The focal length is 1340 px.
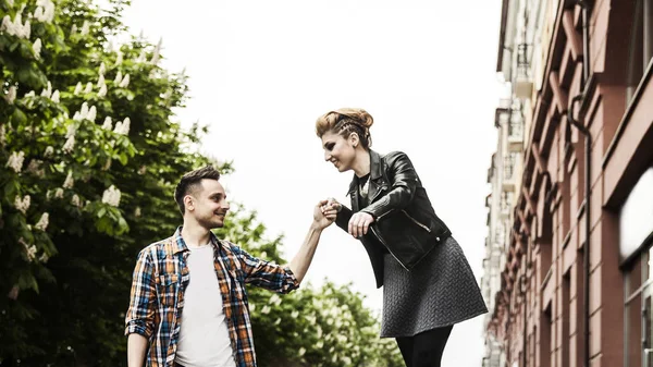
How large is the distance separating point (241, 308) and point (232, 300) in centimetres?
7

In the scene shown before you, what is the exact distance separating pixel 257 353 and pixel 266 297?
2.07 meters

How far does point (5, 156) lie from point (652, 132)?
8451 mm

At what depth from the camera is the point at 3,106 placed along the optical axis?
15.7m

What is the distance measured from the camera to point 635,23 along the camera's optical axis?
13.8 metres

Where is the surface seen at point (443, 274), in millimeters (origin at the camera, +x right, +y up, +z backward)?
(578, -452, -6609)

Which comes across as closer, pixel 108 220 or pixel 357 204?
pixel 357 204

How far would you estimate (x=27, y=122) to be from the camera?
1706 centimetres

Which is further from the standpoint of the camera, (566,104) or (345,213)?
(566,104)

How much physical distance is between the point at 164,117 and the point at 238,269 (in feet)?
63.3

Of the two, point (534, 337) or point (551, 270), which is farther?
point (534, 337)

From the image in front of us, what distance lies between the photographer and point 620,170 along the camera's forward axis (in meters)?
13.4

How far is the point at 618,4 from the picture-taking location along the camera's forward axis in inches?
552

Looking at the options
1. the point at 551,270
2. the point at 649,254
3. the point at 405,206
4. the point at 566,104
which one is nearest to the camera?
the point at 405,206

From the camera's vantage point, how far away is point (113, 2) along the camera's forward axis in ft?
99.5

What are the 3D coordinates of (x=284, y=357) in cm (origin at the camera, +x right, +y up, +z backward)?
(-151, -625, -4803)

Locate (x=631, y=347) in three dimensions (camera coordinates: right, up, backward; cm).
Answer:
(322, -173, -1412)

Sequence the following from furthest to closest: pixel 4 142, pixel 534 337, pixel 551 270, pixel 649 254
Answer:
pixel 534 337
pixel 551 270
pixel 4 142
pixel 649 254

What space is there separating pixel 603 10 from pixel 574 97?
9.10 ft

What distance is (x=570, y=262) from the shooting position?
20.0m

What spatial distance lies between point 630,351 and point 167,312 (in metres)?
8.38

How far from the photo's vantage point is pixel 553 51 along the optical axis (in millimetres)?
21016

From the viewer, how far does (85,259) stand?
77.4 feet
